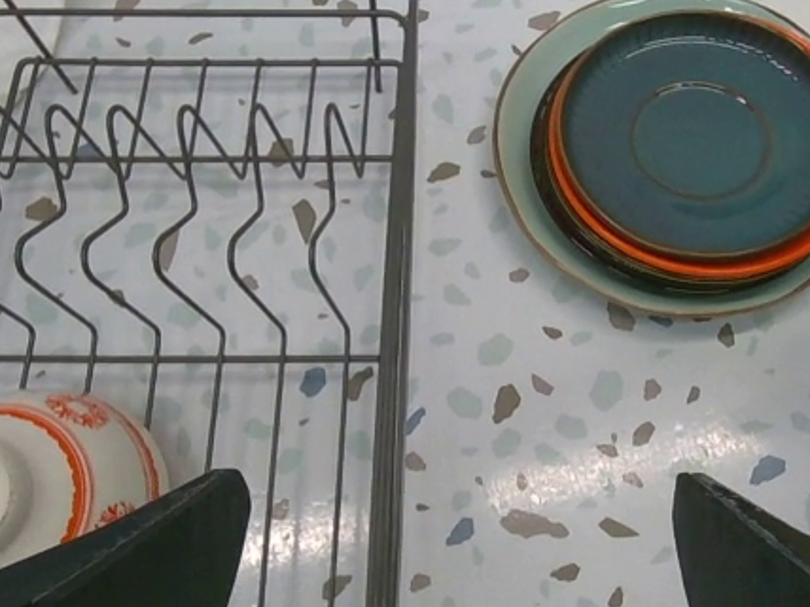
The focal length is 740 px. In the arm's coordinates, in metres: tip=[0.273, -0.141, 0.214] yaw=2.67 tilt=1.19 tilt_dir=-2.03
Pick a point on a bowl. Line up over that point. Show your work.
Bowl: pixel (8, 477)
Where the gripper would land: (484, 571)
Error right in the picture ~ -0.172 m
Error up in the picture ~ 0.025 m
Picture right, in the arm's axes = (cos(yaw), sin(yaw)) = (cos(2.67), sin(2.67)) = (-0.891, 0.454)
Picture up, in the arm's axes = (-sin(yaw), cos(yaw)) = (-0.454, -0.891)
Move = error right * picture right + error up * picture up = -0.172 * (-0.891, 0.454) + 0.025 * (-0.454, -0.891) = (0.142, -0.100) m
Goal = tip + move = (0.273, -0.141) + (0.142, -0.100) = (0.415, -0.241) m
Length of the move = sqrt(0.142**2 + (-0.100)**2) = 0.174 m
Lined up before moving (within 0.02 m)? 0.174 >= 0.02, so no
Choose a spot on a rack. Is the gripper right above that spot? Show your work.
Rack: pixel (165, 229)
Where the gripper would land: (484, 571)
Error right in the picture ~ -0.171 m
Error up in the picture ~ 0.174 m
Picture right, in the arm's axes = (cos(yaw), sin(yaw)) = (cos(2.67), sin(2.67)) = (-0.891, 0.454)
Picture up, in the arm's axes = (-sin(yaw), cos(yaw)) = (-0.454, -0.891)
Move = error right * picture right + error up * picture up = -0.171 * (-0.891, 0.454) + 0.174 * (-0.454, -0.891) = (0.073, -0.233) m
Goal = tip + move = (0.273, -0.141) + (0.073, -0.233) = (0.346, -0.374) m
Length of the move = sqrt(0.073**2 + (-0.233)**2) = 0.244 m
Lined up (within 0.02 m)? 0.244 >= 0.02, so no
